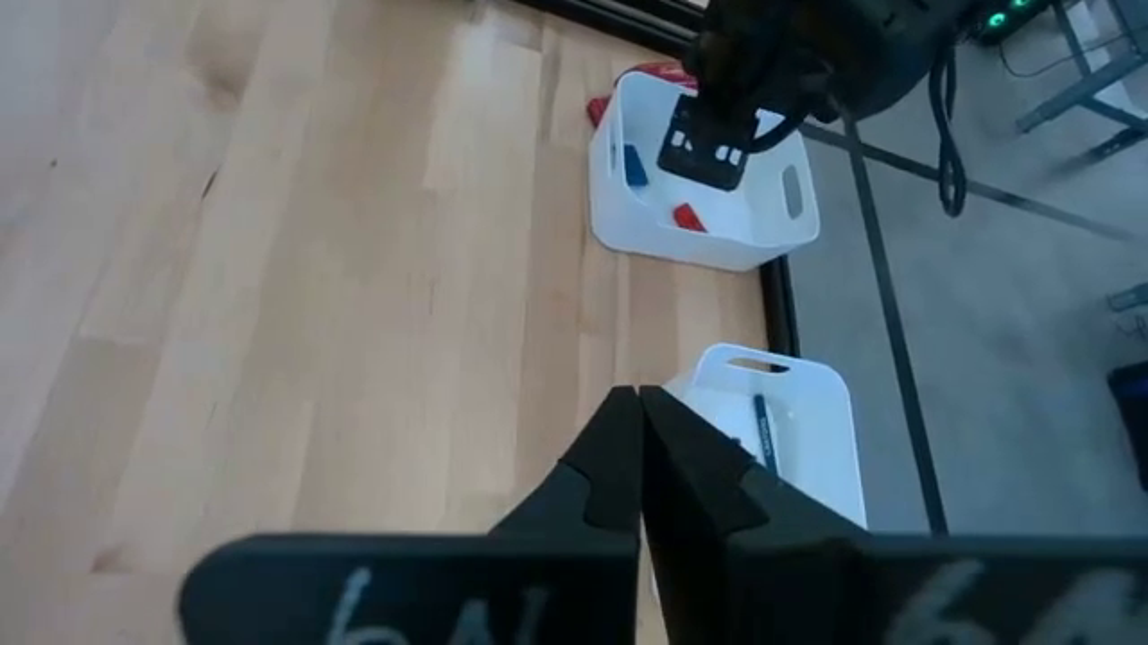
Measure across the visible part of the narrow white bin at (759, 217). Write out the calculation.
True span ≈ 22.1 cm
Opposite edges: (590, 147), (819, 230)
Span in the image = √((819 - 590)² + (230 - 147)²) = 244 px
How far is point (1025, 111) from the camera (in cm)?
292.4
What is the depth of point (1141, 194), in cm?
303.9
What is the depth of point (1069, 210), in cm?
270.2
